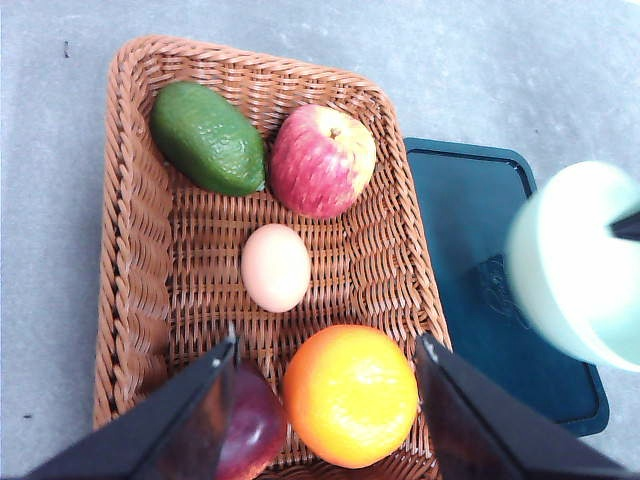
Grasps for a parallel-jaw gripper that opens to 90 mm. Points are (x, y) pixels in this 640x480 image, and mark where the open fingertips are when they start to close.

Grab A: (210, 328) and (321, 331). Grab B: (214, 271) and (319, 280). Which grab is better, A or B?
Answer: B

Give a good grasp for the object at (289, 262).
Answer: [[220, 270], [314, 278]]

